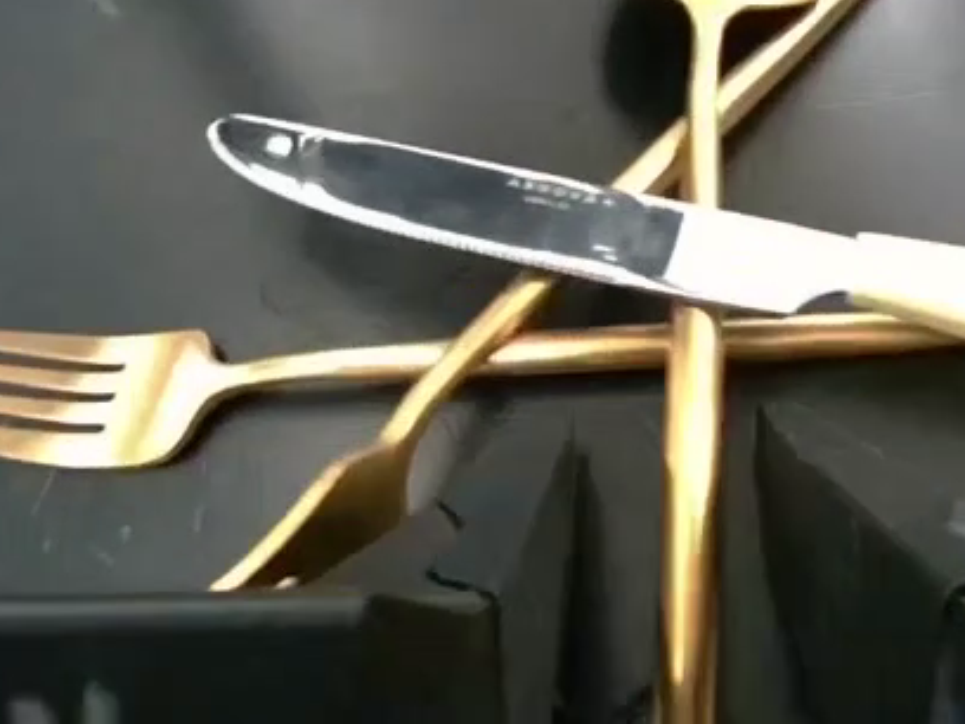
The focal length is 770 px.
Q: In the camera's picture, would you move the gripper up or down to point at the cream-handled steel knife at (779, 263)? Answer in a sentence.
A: The gripper should go up.
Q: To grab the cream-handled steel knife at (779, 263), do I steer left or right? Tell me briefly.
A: Right, that's it.
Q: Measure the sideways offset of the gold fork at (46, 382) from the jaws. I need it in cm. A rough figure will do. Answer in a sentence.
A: It's 9 cm to the left.
